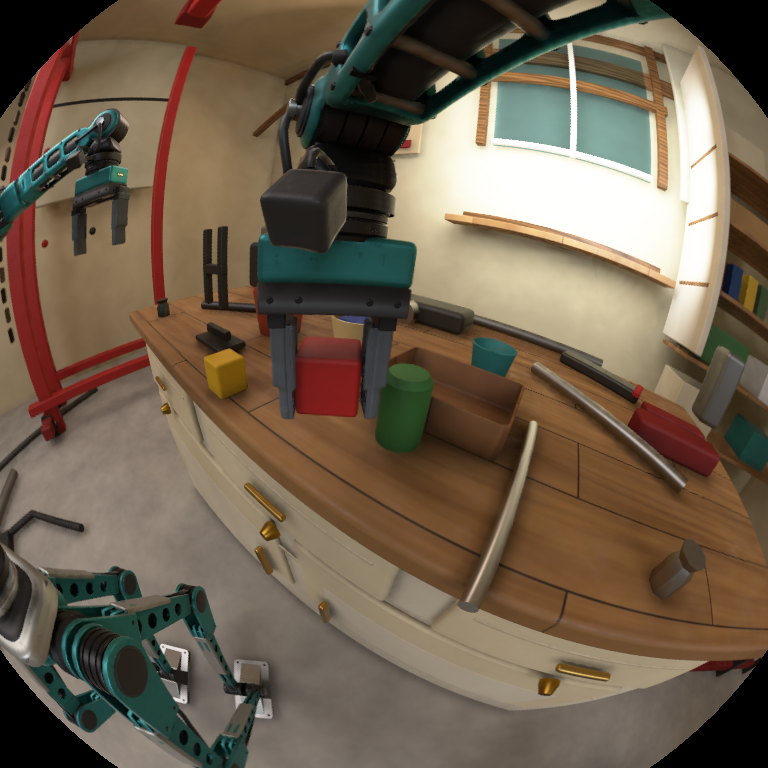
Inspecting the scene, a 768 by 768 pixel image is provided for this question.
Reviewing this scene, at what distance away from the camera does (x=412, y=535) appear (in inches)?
7.93

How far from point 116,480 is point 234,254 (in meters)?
2.828

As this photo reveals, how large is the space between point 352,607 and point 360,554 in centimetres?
26.0

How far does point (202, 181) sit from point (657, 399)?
12.613 feet

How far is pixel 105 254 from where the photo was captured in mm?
1517

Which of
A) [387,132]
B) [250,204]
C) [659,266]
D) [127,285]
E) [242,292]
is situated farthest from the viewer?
[250,204]

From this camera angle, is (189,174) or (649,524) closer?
(649,524)

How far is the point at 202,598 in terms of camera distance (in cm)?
39.2

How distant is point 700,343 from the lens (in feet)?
2.374

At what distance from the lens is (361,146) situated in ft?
0.410

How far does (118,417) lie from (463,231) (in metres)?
2.888

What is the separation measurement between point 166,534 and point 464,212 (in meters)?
2.584

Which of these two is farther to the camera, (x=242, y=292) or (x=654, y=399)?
(x=242, y=292)

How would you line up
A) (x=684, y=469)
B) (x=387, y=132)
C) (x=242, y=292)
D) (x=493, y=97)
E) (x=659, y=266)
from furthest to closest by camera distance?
(x=493, y=97)
(x=659, y=266)
(x=242, y=292)
(x=684, y=469)
(x=387, y=132)

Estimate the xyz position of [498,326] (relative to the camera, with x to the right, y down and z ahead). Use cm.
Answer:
(34.2, -17.2, 78.1)

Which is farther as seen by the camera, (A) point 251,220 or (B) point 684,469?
(A) point 251,220

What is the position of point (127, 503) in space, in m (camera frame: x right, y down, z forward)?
(-1.235, 0.575, 0.865)

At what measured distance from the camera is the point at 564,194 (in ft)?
4.424

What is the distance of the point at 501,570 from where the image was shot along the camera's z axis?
0.173 m

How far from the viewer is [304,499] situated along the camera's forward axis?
24.3cm

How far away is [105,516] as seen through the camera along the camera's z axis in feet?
2.460

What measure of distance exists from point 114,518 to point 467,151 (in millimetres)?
3168

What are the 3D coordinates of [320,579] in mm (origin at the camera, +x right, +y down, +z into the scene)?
(-123, 379, 445)
